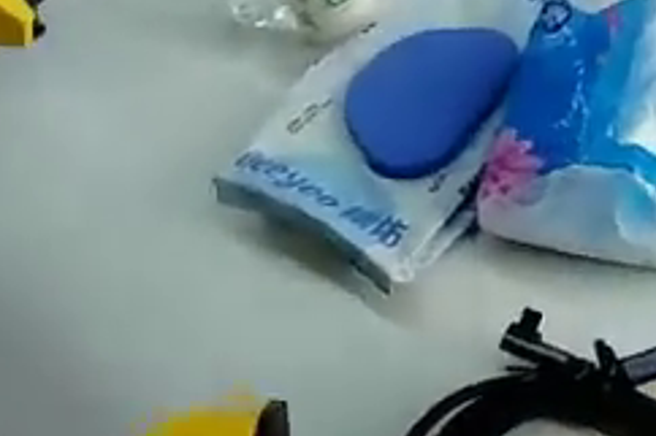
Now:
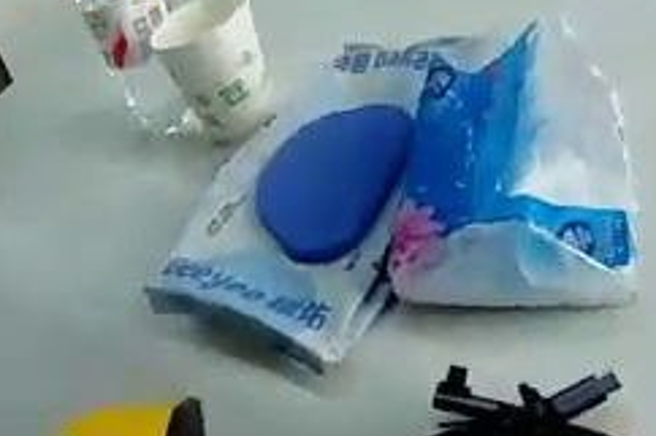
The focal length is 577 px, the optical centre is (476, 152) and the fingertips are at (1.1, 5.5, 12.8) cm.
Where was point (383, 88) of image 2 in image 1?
[492, 13]
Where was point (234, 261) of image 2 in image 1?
[312, 163]
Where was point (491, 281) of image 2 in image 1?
[581, 227]
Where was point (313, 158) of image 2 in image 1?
[410, 72]
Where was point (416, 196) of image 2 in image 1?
[516, 127]
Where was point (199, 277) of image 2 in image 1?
[272, 174]
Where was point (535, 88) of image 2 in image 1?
[653, 40]
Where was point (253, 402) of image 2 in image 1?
[310, 313]
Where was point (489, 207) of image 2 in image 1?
[596, 150]
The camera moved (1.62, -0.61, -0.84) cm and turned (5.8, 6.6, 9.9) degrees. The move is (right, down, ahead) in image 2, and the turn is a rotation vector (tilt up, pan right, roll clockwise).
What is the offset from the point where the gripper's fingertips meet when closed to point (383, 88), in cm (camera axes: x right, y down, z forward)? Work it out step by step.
Same point in image 1: (492, 13)
Lens distortion: small
With the camera's turn undone = (492, 13) rotated by (-5.8, -6.6, -9.9) degrees = (407, 78)
Parallax in x = 407 - 383 = 24 px
Pixels from centre = 407 - 476 = -69 px
Depth = (focal length * move right - pixels from centre * move ahead) / parallax = (577 * 1.62 - (-69) * (-0.84)) / 24 = (934.74 - 57.96) / 24 = 876.78 / 24 = 36.5 cm
Right of the camera ~ -6.0 cm
Down from the camera ~ -4.2 cm
Offset = (right, down, depth) - fingertips = (-6.0, -4.2, 36.5) - (1.1, 5.5, 12.8) = (-7.1, -9.7, 23.7) cm
Would closing now pinch that exact spot? no
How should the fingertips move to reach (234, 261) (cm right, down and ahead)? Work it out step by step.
Same point in image 1: (312, 163)
Lens distortion: too large to triangulate
Depth ~ 26.3 cm
Right of the camera ~ -12.0 cm
Down from the camera ~ 5.4 cm
Offset = (right, down, depth) - fingertips = (-12.0, 5.4, 26.3) - (1.1, 5.5, 12.8) = (-13.1, -0.1, 13.5) cm
Would closing now pinch that exact spot? no
